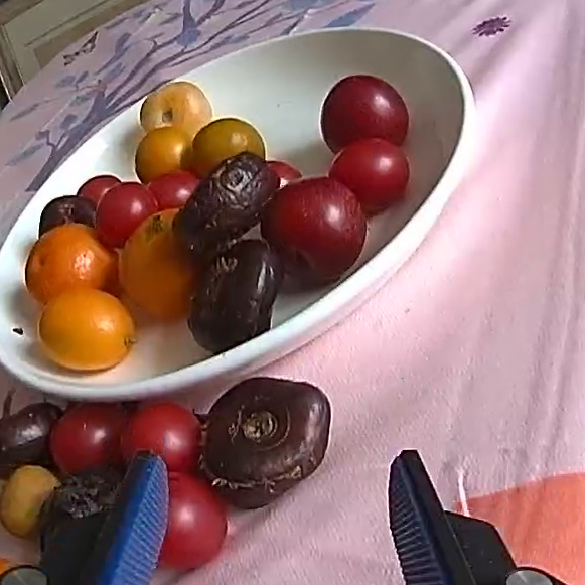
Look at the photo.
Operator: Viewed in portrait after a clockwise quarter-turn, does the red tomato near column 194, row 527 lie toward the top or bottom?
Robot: Top.
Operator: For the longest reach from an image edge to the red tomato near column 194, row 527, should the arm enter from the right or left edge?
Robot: Right.
